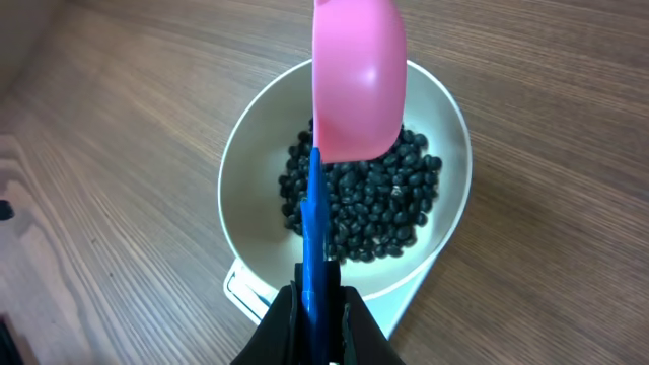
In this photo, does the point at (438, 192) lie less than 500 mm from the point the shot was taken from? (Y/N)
Y.
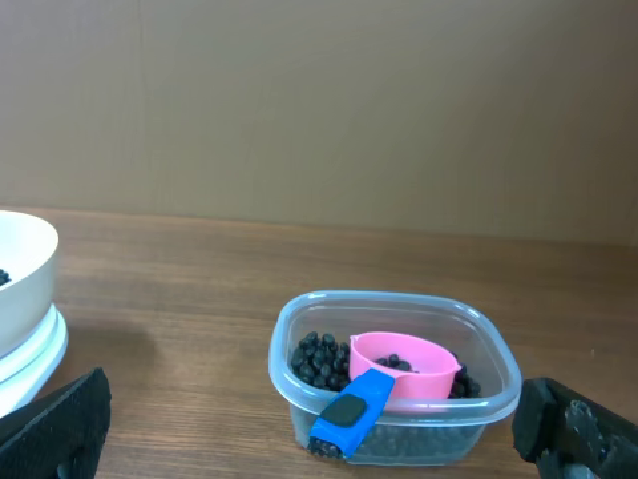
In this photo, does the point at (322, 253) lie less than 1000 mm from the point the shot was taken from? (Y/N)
Y.
